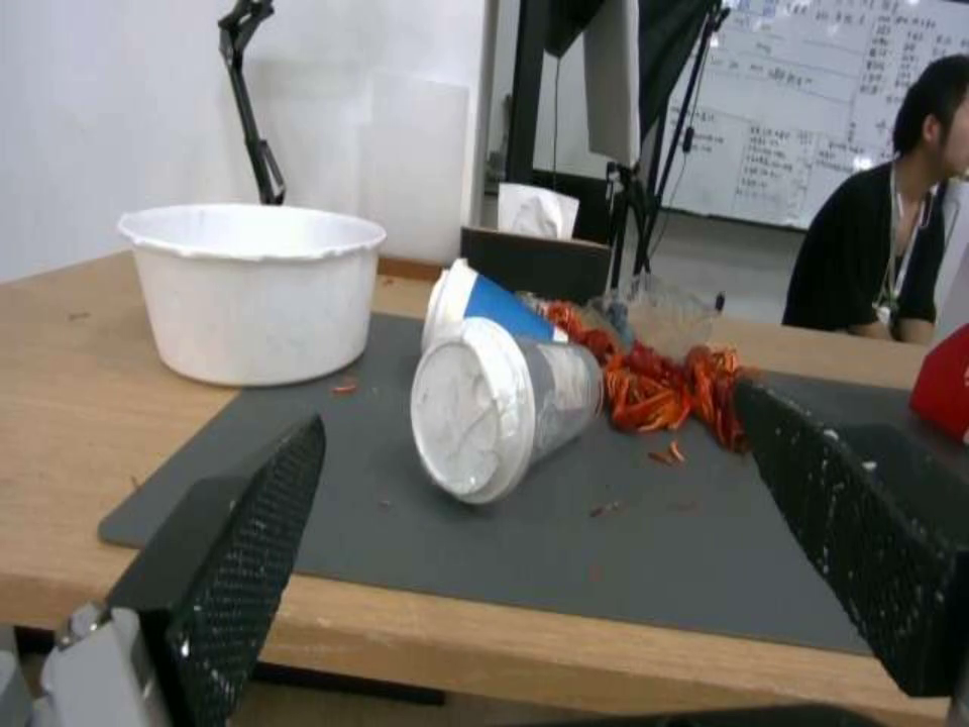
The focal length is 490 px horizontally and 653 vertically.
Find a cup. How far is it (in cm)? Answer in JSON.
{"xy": [500, 400], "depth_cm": 28.1}
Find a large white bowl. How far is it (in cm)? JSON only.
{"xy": [257, 291], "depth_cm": 38.3}
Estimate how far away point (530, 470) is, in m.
0.366
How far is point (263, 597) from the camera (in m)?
0.089
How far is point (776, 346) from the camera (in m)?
0.750
